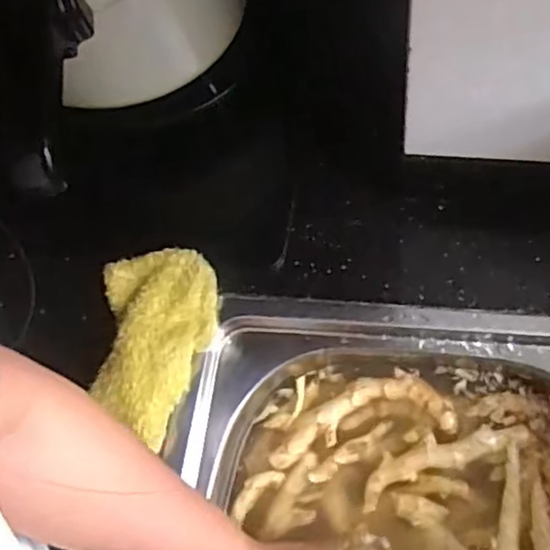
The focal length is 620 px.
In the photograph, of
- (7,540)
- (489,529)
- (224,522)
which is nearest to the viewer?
(7,540)

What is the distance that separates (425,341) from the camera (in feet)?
1.848

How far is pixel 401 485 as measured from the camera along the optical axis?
587 mm

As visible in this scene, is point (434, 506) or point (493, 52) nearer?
point (493, 52)

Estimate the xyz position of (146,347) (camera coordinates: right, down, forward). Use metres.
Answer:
(-0.100, 0.054, 0.553)

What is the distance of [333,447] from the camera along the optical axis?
1.988 feet

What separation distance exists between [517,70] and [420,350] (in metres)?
0.272

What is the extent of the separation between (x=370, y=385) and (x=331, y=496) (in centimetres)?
9.9

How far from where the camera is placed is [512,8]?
34.3 cm

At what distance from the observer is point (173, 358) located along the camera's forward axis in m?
0.558

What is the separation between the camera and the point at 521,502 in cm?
56.3

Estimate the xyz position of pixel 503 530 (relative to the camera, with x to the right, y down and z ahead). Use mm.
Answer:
(199, 218, 561)

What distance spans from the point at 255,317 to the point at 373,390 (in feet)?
0.436

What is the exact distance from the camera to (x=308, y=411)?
618 millimetres

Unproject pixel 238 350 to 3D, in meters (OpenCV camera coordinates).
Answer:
(-0.029, 0.064, 0.597)

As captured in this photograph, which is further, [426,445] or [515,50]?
[426,445]

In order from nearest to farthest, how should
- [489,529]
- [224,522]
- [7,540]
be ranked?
[7,540] < [224,522] < [489,529]

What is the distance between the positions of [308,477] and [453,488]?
0.424 ft

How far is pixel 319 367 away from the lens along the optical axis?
24.68 inches

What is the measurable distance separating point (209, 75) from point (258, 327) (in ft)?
0.782

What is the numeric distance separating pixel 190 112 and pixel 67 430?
0.302 meters

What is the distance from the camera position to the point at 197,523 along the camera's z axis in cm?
48.6

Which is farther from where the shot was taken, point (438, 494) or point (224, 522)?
point (438, 494)
